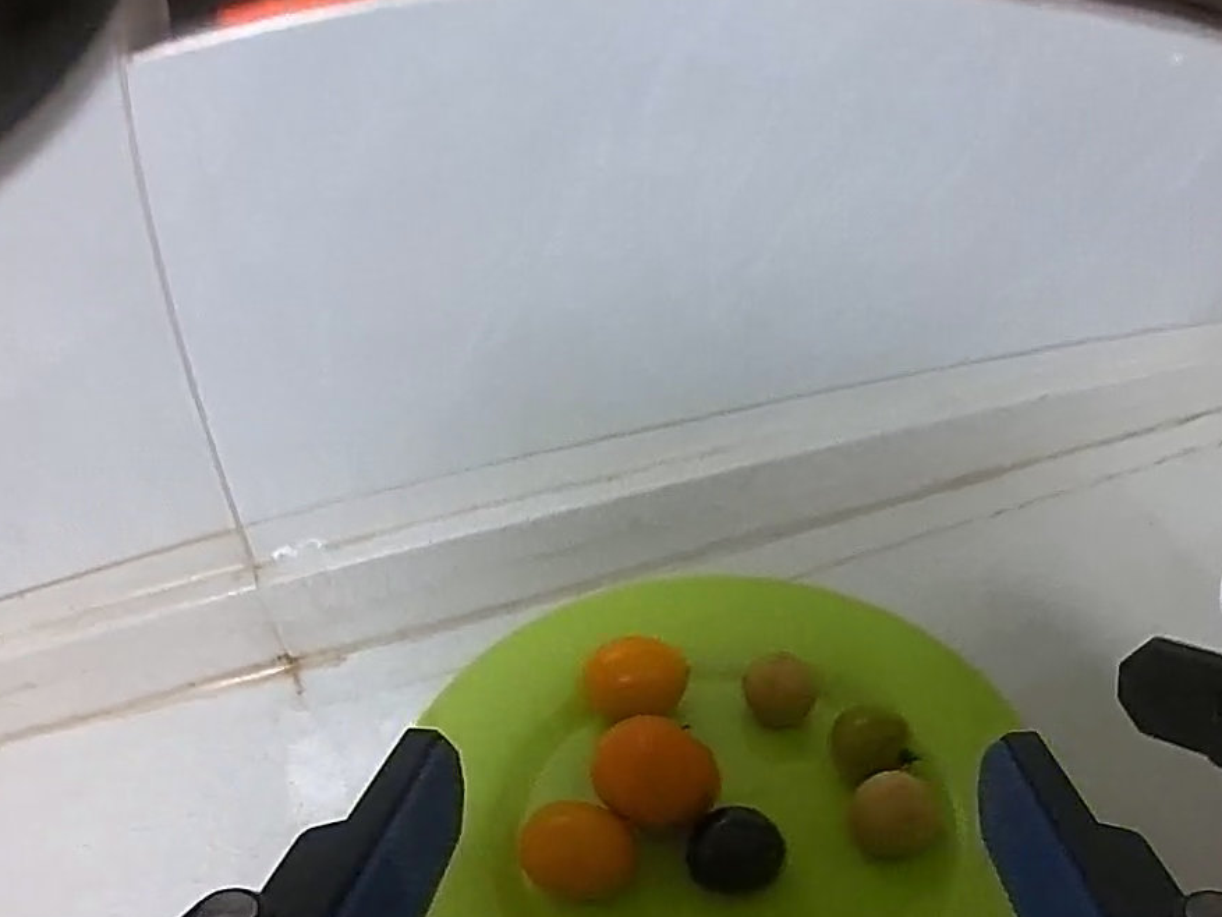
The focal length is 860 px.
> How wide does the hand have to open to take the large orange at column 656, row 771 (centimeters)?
About 4.0 centimeters.
